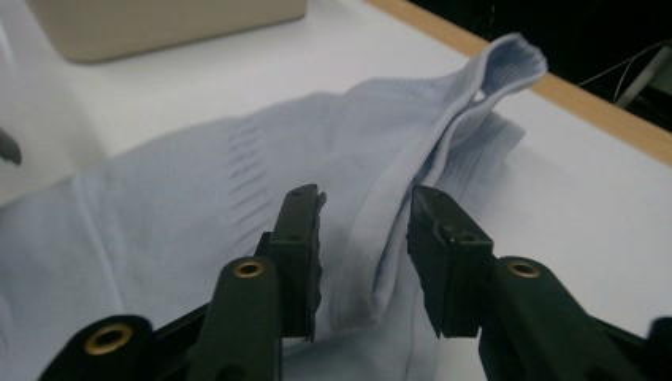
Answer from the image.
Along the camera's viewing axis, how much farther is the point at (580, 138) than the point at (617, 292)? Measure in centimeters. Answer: 9.3 cm.
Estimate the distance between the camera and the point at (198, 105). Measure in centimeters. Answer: 27.0 cm.
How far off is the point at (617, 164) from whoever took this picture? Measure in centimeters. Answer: 26.7 cm.
